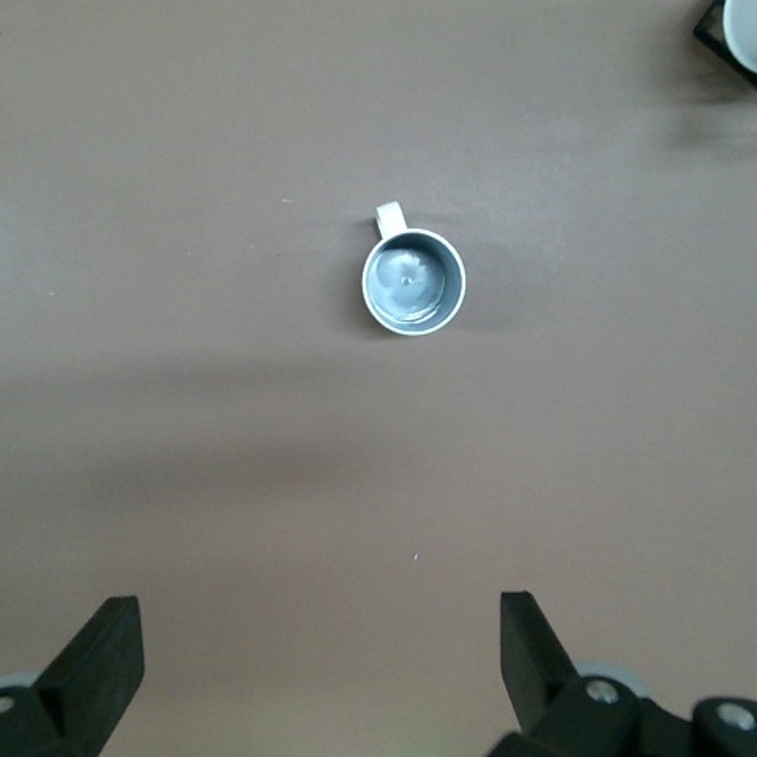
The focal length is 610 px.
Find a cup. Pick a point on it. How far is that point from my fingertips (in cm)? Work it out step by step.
Where the fingertips would meet: pixel (323, 603), depth ≈ 16.4 cm
Cup: pixel (413, 272), depth ≈ 56.8 cm
Forward = object depth - fingertip depth = 56.8 - 16.4 = 40.4 cm
Right of the fingertips ≈ 5.8 cm
Down from the fingertips ≈ -16.1 cm
Straight-line distance = √(forward² + right² + down²) = √(40.4² + 5.8² + (-16.1)²) = 43.9 cm
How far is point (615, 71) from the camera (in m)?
0.551
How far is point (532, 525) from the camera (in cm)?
62.8
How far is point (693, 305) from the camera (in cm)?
58.6
